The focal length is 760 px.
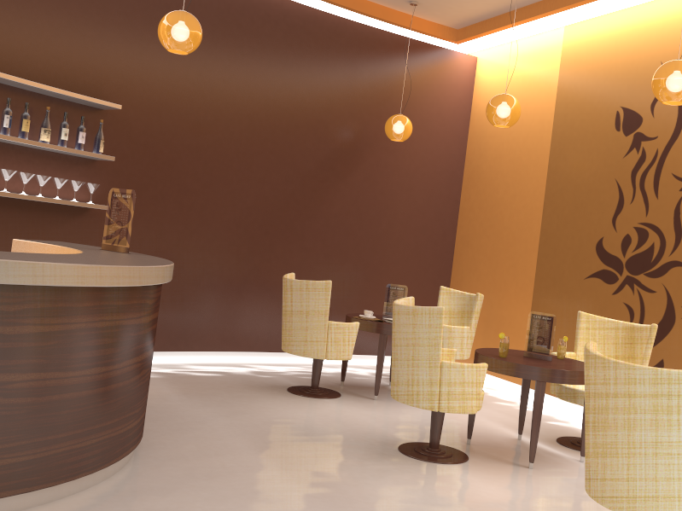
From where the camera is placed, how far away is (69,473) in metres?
3.57

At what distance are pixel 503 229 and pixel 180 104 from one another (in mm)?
3695

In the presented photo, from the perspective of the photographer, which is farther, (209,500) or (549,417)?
(549,417)

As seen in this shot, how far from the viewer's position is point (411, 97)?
8.74m

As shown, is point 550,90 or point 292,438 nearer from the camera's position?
point 292,438

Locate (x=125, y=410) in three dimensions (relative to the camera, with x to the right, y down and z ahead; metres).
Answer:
(-1.10, 0.79, 3.95)

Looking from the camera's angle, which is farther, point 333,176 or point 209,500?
point 333,176

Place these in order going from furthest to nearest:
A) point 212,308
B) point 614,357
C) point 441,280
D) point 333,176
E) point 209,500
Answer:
point 441,280 → point 333,176 → point 212,308 → point 614,357 → point 209,500

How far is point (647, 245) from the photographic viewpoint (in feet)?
21.4

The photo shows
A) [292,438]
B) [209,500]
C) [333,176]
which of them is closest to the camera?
[209,500]

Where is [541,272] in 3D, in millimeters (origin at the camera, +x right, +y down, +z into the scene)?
(2061, 175, 7707)

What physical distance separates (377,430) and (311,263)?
2.97 m

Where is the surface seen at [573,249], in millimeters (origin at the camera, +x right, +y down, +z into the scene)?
(2274, -58, 7331)

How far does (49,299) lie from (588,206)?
5.34 meters

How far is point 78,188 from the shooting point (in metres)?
6.40

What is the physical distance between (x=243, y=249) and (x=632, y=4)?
4.45 meters

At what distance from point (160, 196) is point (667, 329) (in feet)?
15.3

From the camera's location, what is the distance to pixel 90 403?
3.64m

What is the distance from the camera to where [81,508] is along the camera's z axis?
3.50 metres

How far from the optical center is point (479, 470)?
4.85 m

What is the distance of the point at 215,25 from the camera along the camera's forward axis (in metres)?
7.37

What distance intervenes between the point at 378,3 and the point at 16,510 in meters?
6.46

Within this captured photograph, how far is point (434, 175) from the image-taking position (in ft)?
29.4
